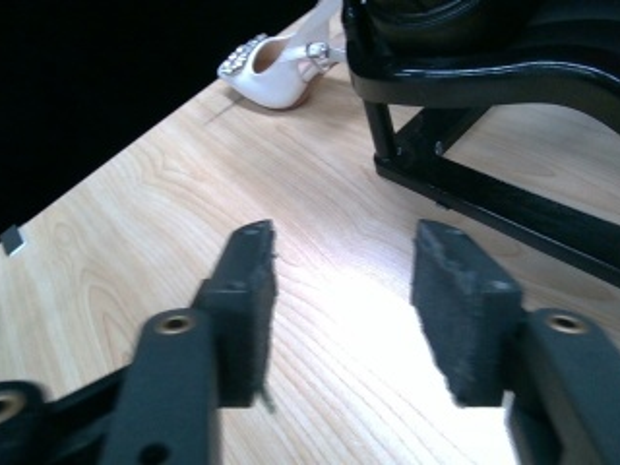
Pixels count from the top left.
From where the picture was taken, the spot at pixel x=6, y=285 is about 40.4 cm away.
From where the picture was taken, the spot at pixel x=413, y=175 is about 29.7 cm away.
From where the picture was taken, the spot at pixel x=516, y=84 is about 17.9 cm away.
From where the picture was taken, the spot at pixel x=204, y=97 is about 50.7 cm away.
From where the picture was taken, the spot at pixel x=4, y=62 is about 52.7 cm away.
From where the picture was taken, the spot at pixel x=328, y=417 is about 22.5 cm away.
